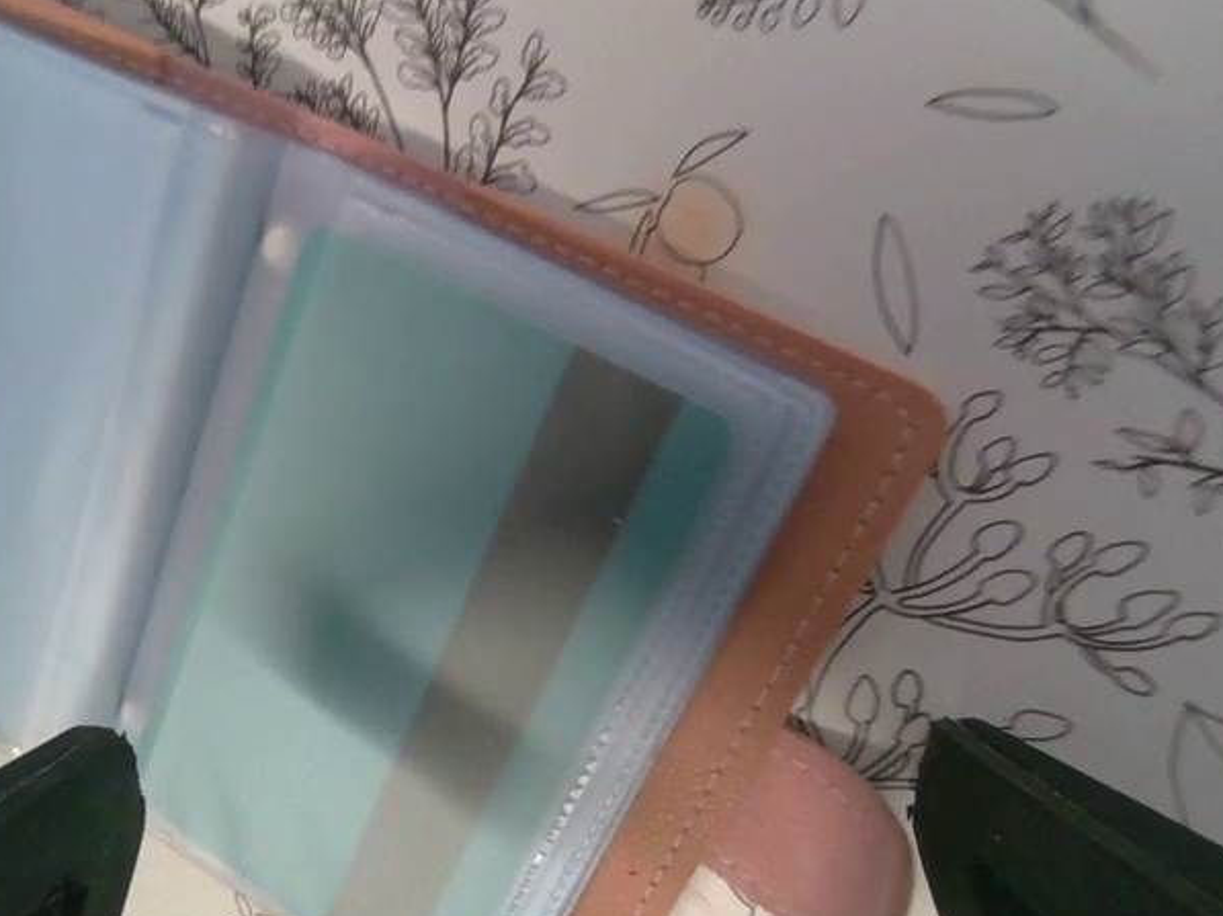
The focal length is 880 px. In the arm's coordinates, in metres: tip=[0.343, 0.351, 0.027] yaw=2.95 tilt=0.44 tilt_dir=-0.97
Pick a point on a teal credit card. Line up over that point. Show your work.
Teal credit card: pixel (474, 480)
Going straight down, the gripper lands at: (554, 746)
Gap right in the image ~ -0.009 m
Gap up in the image ~ 0.031 m
Image right, in the arm's axes = (cos(yaw), sin(yaw)) = (cos(2.95), sin(2.95)) = (-0.982, 0.190)
Image up, in the arm's axes = (-sin(yaw), cos(yaw)) = (-0.190, -0.982)
Move = gap right * image right + gap up * image up = -0.009 * (-0.982, 0.190) + 0.031 * (-0.190, -0.982) = (0.003, -0.032) m
Goal = tip + move = (0.343, 0.351) + (0.003, -0.032) = (0.346, 0.319) m
Length of the move = sqrt(0.003**2 + (-0.032)**2) = 0.032 m
Lined up already (within 0.02 m)? 0.032 >= 0.02, so no
